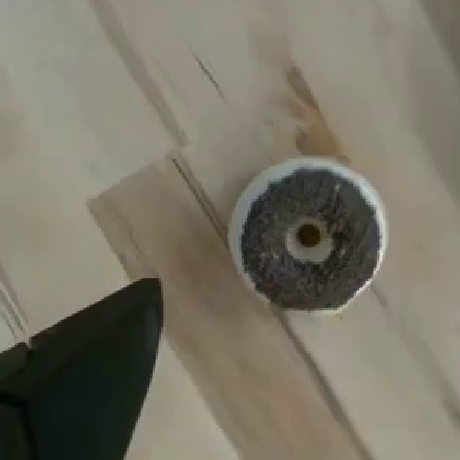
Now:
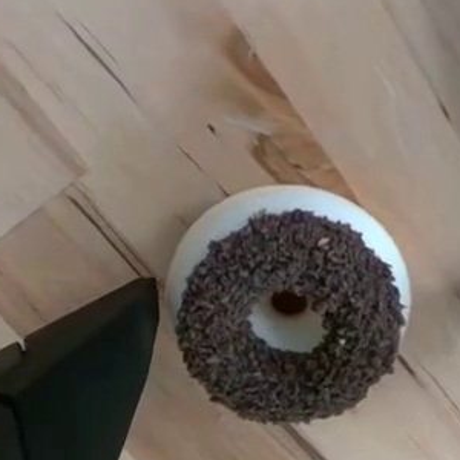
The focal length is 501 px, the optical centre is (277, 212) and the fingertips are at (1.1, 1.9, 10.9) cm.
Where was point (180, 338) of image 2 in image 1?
[243, 242]
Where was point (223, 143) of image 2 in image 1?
[276, 131]
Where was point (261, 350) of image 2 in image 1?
[290, 256]
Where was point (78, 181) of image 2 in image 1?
[181, 149]
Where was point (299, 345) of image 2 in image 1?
[314, 258]
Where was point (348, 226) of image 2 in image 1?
[351, 179]
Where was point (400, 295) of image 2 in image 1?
[379, 229]
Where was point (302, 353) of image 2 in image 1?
[316, 261]
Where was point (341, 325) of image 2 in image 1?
[343, 240]
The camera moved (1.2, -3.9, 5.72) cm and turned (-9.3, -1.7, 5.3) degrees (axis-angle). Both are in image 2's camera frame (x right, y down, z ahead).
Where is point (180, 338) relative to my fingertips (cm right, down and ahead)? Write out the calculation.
Same point in image 1: (243, 242)
Lens distortion: small
Without the rotation = (243, 242) rotated by (9.3, 1.7, -5.3) degrees = (257, 163)
Parallax in y = 163 − 338 = -175 px
Pixels from centre = 163 − 212 = -49 px
Depth = (focal length × move down − pixels from centre × move ahead) ÷ parallax = (501 × (-3.9) − (-49) × 5.72) ÷ (-175) = (-1953.9 − (-280.28)) ÷ (-175) = -1673.62 ÷ (-175) = 9.6 cm
Right of the camera = (x − centre x) × depth ÷ focal length = (180 − 277) × 9.6 ÷ 501 = -1.9 cm
Down from the camera = (y − centre y) × depth ÷ focal length = (338 − 212) × 9.6 ÷ 501 = 2.4 cm
Offset = (right, down, depth) − fingertips = (-1.9, 2.4, 9.6) − (1.1, 1.9, 10.9) = (-3.0, 0.5, -1.3) cm
If I closed now, would that point be between the fingertips? maybe
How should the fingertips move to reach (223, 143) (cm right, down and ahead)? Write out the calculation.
Same point in image 1: (276, 131)
Lens distortion: small
Without the rotation = (276, 131) rotated by (9.3, 1.7, -5.3) degrees = (279, 44)
Parallax in y = 44 − 143 = -99 px
Pixels from centre = 44 − 212 = -168 px
Depth = (focal length × move down − pixels from centre × move ahead) ÷ parallax = (501 × (-3.9) − (-168) × 5.72) ÷ (-99) = (-1953.9 − (-960.96)) ÷ (-99) = -992.94 ÷ (-99) = 10.0 cm
Right of the camera = (x − centre x) × depth ÷ focal length = (223 − 277) × 10.0 ÷ 501 = -1.1 cm
Down from the camera = (y − centre y) × depth ÷ focal length = (143 − 212) × 10.0 ÷ 501 = -1.4 cm
Offset = (right, down, depth) − fingertips = (-1.1, -1.4, 10.0) − (1.1, 1.9, 10.9) = (-2.2, -3.3, -0.9) cm
If I closed now, would that point be between the fingertips? no
